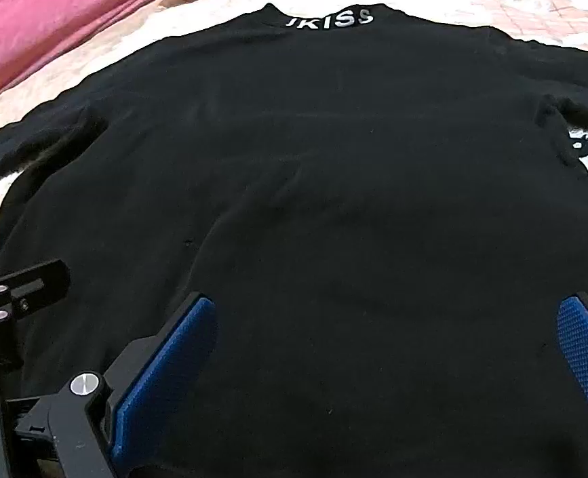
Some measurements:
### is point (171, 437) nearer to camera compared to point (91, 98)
yes

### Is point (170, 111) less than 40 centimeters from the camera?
yes

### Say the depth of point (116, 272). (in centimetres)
23 centimeters

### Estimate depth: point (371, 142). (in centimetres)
26 centimeters

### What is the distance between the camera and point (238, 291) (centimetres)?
21 centimeters

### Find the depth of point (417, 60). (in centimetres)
33 centimeters

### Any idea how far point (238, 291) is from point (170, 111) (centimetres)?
20 centimeters

